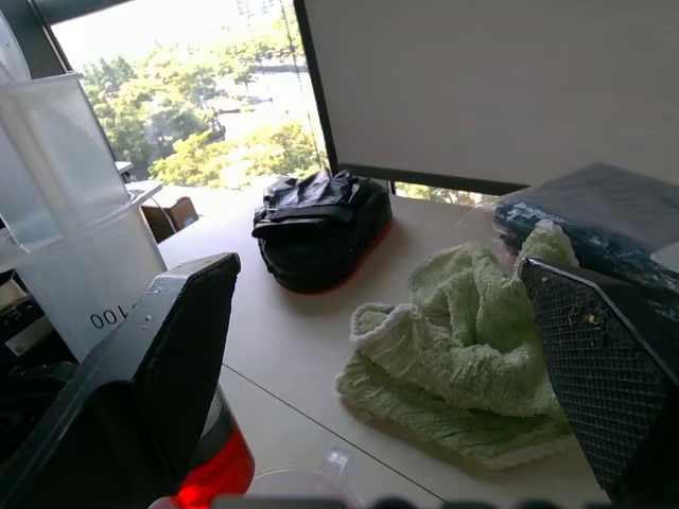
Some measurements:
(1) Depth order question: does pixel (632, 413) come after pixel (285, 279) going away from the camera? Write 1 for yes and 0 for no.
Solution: 0
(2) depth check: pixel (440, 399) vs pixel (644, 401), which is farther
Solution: Pixel (440, 399)
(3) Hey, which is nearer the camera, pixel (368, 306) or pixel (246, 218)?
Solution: Pixel (368, 306)
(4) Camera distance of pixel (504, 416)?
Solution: 317 mm
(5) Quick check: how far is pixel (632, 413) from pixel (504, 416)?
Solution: 283 mm
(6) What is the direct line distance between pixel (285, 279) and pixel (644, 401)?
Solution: 478 mm
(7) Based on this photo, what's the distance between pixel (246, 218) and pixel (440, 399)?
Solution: 497 mm
